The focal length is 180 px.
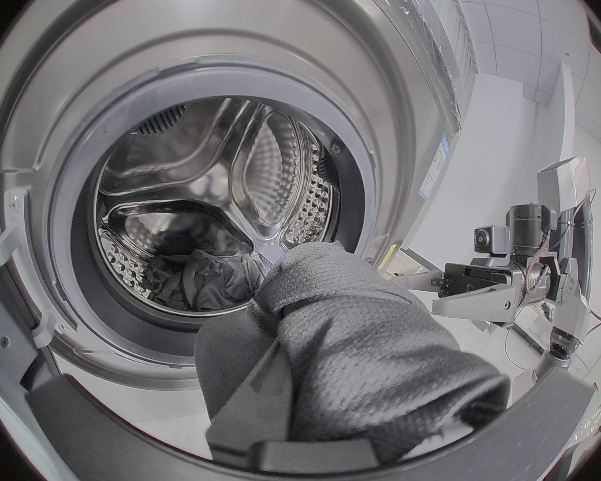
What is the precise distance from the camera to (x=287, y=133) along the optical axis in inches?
15.64

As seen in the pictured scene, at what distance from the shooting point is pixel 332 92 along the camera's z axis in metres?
0.102

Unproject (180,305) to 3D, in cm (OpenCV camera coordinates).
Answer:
(-24.4, 13.5, 31.4)

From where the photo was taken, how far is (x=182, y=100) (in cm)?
6.2

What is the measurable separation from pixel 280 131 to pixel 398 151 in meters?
0.316

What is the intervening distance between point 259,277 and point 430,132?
45.9 centimetres

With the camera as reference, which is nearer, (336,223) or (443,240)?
(336,223)

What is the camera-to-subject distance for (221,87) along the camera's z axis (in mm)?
68

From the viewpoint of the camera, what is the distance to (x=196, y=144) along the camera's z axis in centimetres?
29.1

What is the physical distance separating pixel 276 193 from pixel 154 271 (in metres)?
0.362

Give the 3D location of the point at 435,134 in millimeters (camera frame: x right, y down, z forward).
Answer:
(186, -145, 183)

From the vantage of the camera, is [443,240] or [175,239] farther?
[443,240]

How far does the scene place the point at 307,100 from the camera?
92 millimetres

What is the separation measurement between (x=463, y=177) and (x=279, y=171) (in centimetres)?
243.8

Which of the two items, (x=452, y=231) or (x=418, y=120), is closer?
(x=418, y=120)

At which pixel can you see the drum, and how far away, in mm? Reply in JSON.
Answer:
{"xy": [204, 197], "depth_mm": 354}

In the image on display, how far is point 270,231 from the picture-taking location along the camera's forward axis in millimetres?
523

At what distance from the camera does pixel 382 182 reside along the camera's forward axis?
193 mm
